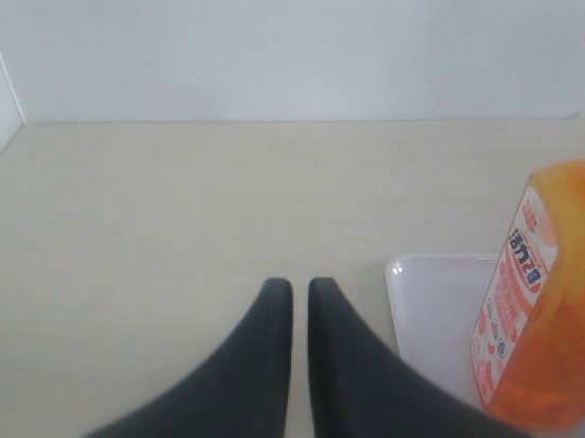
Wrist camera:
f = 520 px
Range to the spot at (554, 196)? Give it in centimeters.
30.5 cm.
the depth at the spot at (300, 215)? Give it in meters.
0.604 m.
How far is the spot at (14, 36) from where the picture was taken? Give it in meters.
0.674 m.
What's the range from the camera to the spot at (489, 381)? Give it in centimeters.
39.9 cm.
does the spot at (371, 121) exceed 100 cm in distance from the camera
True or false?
False.
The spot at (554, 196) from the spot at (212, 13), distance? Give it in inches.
19.4 in.
